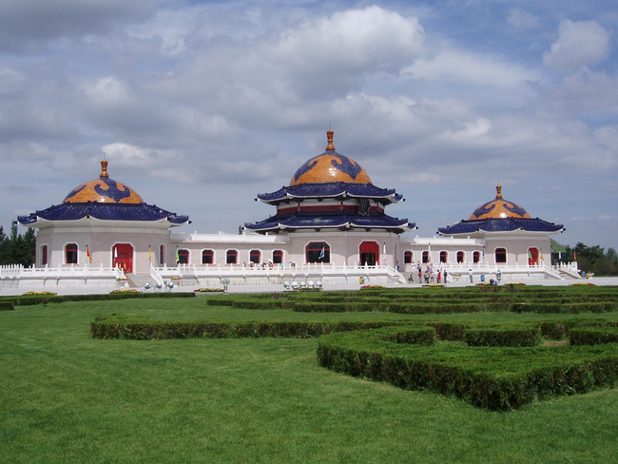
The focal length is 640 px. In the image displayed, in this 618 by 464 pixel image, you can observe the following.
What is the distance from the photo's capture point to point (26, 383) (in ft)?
33.9

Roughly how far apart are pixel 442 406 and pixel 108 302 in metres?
23.1

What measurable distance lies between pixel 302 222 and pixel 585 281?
22396 mm

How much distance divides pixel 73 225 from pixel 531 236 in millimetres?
41271

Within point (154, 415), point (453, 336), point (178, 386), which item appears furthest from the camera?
point (453, 336)

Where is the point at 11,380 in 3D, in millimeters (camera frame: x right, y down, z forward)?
(-4880, 2444, 10539)

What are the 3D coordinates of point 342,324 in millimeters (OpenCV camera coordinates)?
(822, 2257, 15625)

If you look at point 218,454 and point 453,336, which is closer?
point 218,454

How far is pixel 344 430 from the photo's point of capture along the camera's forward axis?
25.5 feet

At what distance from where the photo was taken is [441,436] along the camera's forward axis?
747 centimetres

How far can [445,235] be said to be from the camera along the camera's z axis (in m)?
66.4

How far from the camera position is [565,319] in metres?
15.4

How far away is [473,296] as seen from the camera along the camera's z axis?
2808cm

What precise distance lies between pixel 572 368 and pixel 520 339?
4.25 metres

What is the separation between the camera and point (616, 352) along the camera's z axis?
10.3 meters

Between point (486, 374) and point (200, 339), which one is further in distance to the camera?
point (200, 339)

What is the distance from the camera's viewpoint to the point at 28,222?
47.8 meters

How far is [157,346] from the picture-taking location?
14.3m

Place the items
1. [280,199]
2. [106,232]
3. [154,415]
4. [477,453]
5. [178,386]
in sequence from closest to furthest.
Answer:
[477,453] → [154,415] → [178,386] → [106,232] → [280,199]

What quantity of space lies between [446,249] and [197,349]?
163 ft

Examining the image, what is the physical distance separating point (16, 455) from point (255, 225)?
168ft

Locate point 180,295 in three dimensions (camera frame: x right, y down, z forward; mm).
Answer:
(-6632, 3255, 33031)
